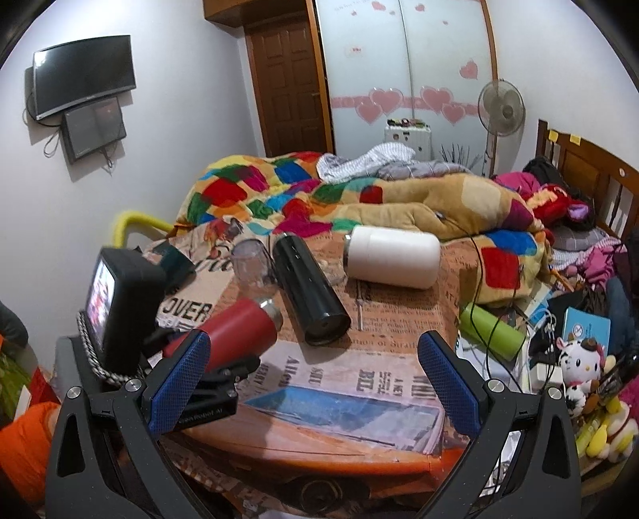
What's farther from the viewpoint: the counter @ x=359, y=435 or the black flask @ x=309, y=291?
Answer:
the black flask
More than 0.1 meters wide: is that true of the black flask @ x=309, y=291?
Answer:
nope
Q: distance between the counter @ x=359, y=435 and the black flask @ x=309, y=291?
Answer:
19.1 centimeters
